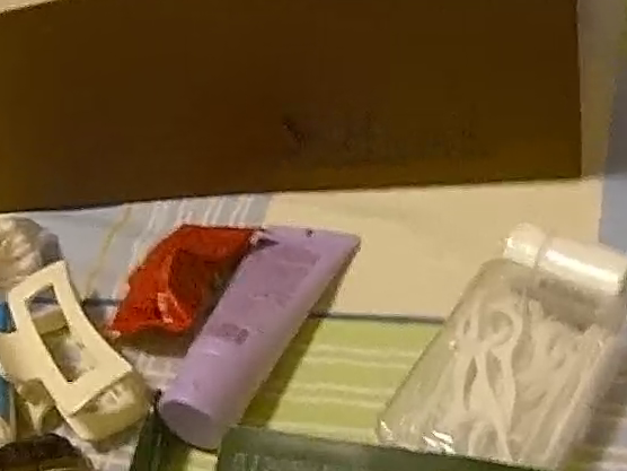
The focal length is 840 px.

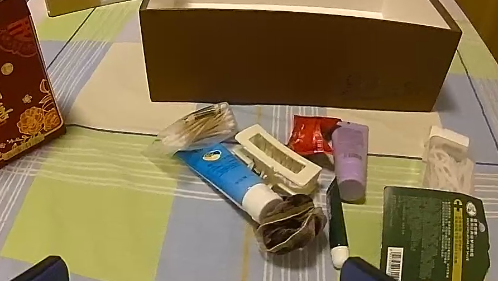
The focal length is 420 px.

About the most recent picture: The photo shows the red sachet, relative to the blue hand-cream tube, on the right.
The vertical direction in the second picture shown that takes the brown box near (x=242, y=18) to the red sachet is down.
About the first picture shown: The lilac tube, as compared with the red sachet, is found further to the right in the image.
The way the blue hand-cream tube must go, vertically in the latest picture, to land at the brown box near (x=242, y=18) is up.
